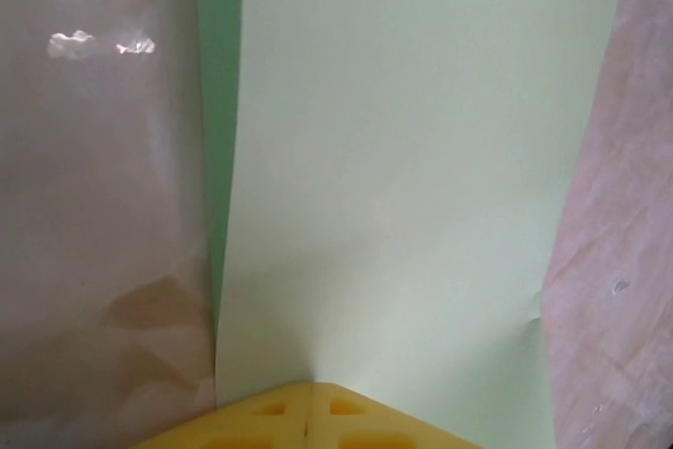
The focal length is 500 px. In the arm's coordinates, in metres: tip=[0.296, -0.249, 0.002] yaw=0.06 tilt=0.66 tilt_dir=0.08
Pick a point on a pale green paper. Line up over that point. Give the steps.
Pale green paper: at (423, 50)
Going straight down, the gripper lands at: (305, 407)
Offset right in the picture: about 0.015 m
Offset up in the picture: about 0.063 m
Picture right, in the arm's axes = (cos(yaw), sin(yaw)) = (cos(0.06), sin(0.06)) = (0.998, 0.060)
Picture up, in the arm's axes = (-sin(yaw), cos(yaw)) = (-0.060, 0.998)
Move = offset right * picture right + offset up * picture up = 0.015 * (0.998, 0.060) + 0.063 * (-0.060, 0.998) = (0.011, 0.064) m
Goal = tip + move = (0.296, -0.249) + (0.011, 0.064) = (0.307, -0.185) m
Distance to move = sqrt(0.011^2 + 0.064^2) = 0.065 m
Lined up already (within 0.02 m)? 0.065 >= 0.02, so no
